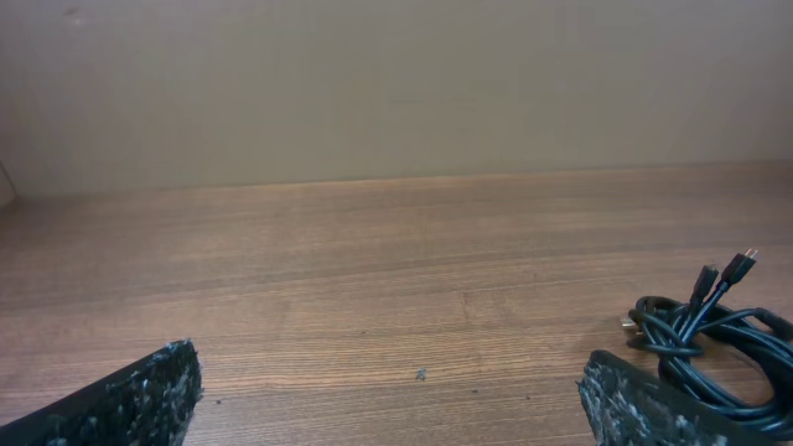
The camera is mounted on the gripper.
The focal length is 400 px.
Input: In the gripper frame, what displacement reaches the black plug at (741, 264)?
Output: 23.9cm right, then 7.4cm down, then 16.5cm forward
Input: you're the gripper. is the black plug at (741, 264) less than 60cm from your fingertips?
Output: yes
